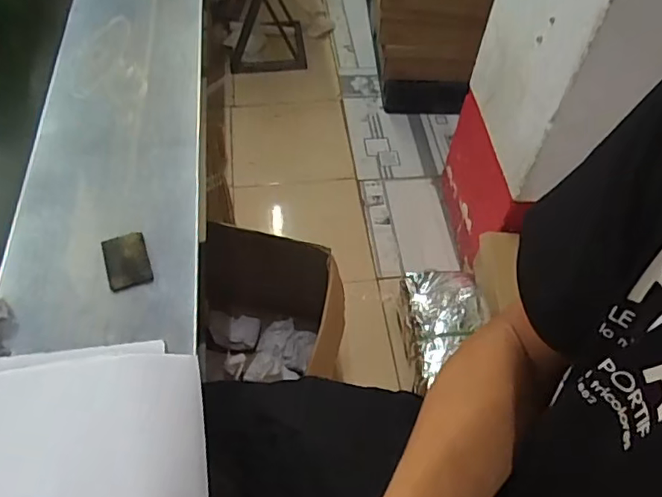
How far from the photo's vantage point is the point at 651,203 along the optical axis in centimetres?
26.3

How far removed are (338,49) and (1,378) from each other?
2.006m

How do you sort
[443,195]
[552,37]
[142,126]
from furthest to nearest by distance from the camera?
[443,195] → [552,37] → [142,126]

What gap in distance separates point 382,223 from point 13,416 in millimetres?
1349

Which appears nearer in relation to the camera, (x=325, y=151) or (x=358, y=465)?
(x=358, y=465)

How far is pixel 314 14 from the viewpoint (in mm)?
2416

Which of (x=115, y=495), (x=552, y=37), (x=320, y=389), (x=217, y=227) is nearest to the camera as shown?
(x=115, y=495)

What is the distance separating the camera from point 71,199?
2.293 ft

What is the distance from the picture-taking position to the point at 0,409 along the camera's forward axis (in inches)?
19.99

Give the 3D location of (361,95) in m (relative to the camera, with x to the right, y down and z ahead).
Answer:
(0.118, -0.598, 2.132)

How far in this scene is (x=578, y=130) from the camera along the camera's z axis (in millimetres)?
1072

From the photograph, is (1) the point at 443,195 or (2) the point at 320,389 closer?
(2) the point at 320,389

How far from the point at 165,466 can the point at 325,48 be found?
2011mm

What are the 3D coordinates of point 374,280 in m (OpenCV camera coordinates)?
(0.128, 0.095, 1.596)

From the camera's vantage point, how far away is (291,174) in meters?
1.859

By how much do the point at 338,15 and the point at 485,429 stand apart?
2411mm

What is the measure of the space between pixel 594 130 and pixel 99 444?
1.008 m

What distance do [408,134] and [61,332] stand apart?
160.1cm

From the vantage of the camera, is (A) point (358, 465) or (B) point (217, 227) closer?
(A) point (358, 465)

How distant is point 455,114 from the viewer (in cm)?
201.0

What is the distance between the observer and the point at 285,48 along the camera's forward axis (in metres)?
2.406

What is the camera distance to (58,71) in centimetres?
85.4

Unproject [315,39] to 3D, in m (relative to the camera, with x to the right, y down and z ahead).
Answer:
(-0.063, -0.863, 2.251)
